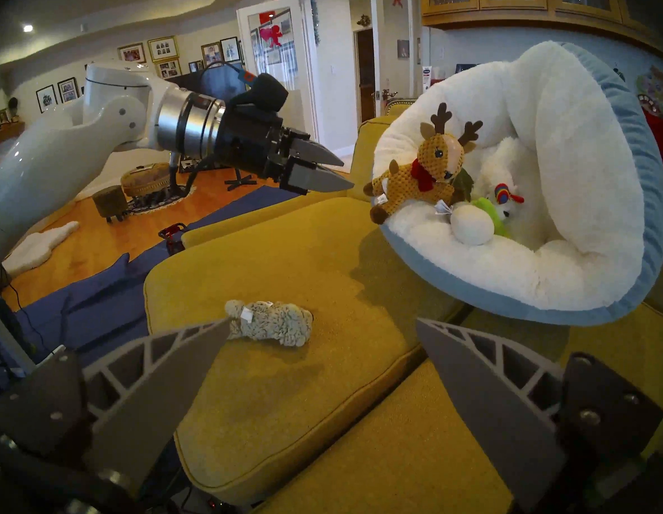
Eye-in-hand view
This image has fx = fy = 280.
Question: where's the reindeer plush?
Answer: in the white and blue pet bed

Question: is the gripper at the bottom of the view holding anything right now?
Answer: no, its jaws are open and empty.

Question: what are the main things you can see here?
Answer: robot arm, yellow couch, pet bed, plush toys, picture frames

Question: how far away is the grey toy near 271,323 from the camera in this shot
Report lengths in mm. A rough figure will do. Write numbers in words.
Answer: Three hundred seventy-two millimetres

